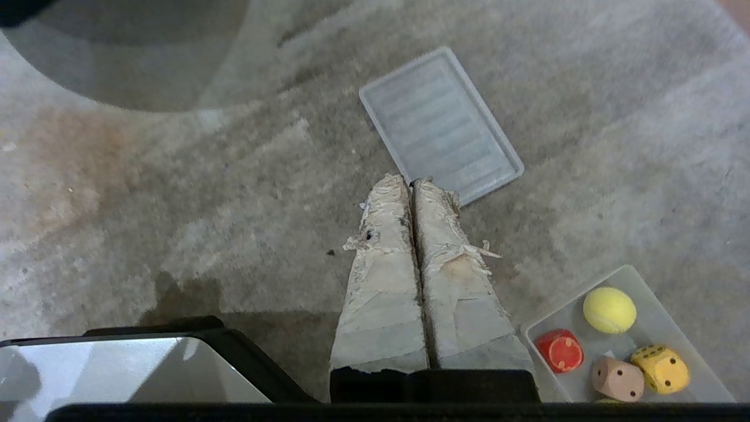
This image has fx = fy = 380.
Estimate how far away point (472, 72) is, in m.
0.676
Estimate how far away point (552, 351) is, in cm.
52.7
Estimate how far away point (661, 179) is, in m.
0.607
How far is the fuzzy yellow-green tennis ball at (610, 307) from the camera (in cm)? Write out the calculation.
True size ≈ 6.5 cm
Edges: (599, 330), (619, 290)
Size in pixels = √((619 - 599)² + (330 - 290)²) = 45 px
Distance from the camera = focal length · true size / size in pixels = 380 · 6.5 / 45 = 54.9 cm
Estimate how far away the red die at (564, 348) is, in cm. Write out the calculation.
True size ≈ 5.4 cm
Edges: (546, 360), (577, 340)
Size in pixels = √((577 - 546)² + (360 - 340)²) = 37 px
Distance from the camera = focal length · true size / size in pixels = 380 · 5.4 / 37 = 55.5 cm
